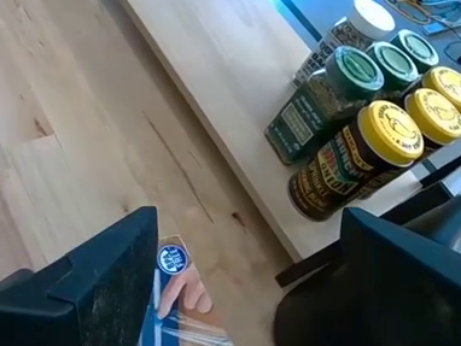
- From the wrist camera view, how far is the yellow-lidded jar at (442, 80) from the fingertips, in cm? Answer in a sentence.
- The yellow-lidded jar at (442, 80) sits 30.4cm from the gripper's fingertips.
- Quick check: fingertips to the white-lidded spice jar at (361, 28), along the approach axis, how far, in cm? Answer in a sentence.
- The forward distance from the fingertips along the gripper's pointing direction to the white-lidded spice jar at (361, 28) is 27.3cm.
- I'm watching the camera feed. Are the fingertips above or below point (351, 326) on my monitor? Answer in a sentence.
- The fingertips appear above point (351, 326) in the photo.
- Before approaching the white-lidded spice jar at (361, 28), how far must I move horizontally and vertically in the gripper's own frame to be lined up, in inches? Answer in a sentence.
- In the gripper frame, pointing the fingers straight at the white-lidded spice jar at (361, 28) calls for a shift of 4.8in to the right and 1.6in up.
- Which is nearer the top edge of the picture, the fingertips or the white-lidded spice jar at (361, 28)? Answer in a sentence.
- The white-lidded spice jar at (361, 28) is closer to the top edge than the fingertips.
